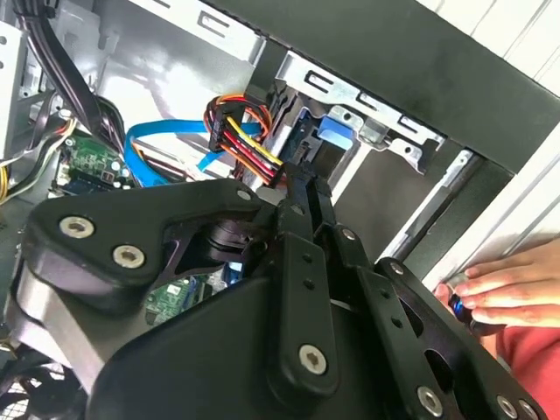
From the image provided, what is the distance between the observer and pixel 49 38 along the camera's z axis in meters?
0.166

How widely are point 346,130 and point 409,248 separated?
0.235 feet

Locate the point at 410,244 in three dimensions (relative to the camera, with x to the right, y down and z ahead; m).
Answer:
(0.070, 0.019, 0.183)

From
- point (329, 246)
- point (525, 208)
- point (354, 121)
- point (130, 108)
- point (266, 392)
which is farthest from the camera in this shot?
point (525, 208)

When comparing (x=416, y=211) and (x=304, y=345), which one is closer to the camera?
(x=304, y=345)

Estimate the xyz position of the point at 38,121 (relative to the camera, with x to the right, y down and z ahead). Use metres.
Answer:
(-0.161, -0.058, 0.230)

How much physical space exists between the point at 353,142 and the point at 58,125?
23.5 centimetres

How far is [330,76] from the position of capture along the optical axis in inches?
5.63

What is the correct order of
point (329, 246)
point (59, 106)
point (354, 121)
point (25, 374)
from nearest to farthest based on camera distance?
1. point (329, 246)
2. point (354, 121)
3. point (59, 106)
4. point (25, 374)

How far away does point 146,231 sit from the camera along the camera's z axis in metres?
0.077

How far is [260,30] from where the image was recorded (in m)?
0.130

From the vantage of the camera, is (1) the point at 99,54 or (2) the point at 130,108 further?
(2) the point at 130,108

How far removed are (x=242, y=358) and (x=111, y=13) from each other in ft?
1.002

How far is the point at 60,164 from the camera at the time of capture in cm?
31.4

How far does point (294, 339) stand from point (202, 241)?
0.052 metres

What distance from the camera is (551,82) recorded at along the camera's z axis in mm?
316

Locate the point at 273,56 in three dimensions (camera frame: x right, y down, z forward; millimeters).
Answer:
(-2, -61, 139)

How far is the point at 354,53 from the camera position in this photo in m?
0.135

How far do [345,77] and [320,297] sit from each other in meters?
0.097

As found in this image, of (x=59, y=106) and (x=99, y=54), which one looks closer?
(x=99, y=54)

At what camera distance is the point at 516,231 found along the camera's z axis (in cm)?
39.5

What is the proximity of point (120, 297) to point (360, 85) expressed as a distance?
0.119m

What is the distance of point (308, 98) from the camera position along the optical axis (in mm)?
175
